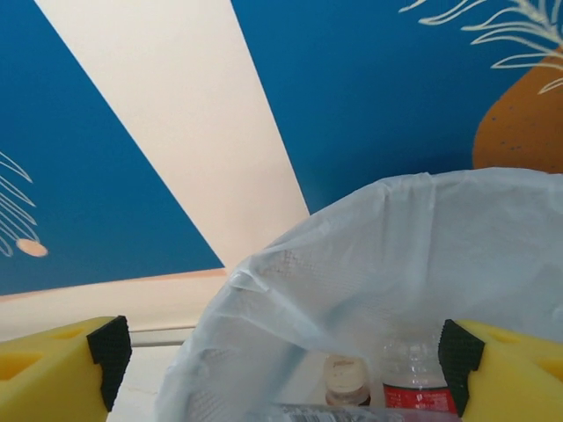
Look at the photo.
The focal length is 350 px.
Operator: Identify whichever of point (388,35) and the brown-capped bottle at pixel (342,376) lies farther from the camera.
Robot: the brown-capped bottle at pixel (342,376)
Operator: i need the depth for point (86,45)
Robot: approximately 9 inches
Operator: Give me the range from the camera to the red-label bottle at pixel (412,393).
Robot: approximately 11 inches
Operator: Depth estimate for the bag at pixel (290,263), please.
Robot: approximately 8 inches
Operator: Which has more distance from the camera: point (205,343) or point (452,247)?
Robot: point (452,247)
